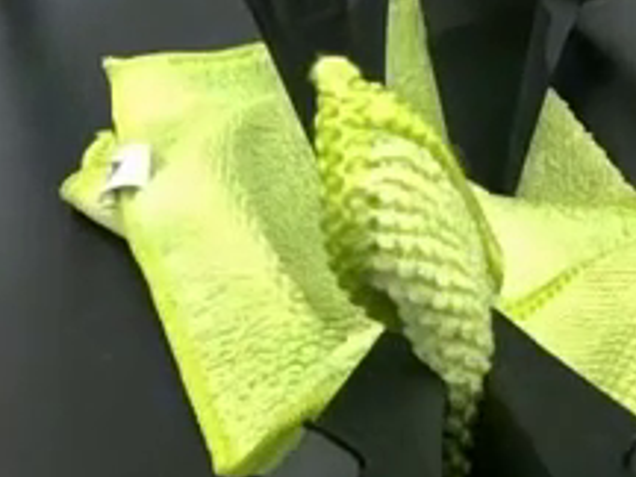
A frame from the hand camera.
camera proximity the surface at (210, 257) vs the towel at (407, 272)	the towel at (407, 272)
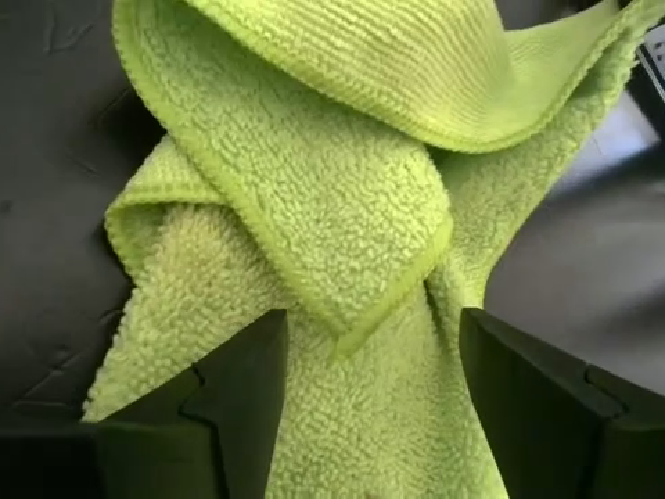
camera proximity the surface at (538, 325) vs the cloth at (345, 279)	the cloth at (345, 279)
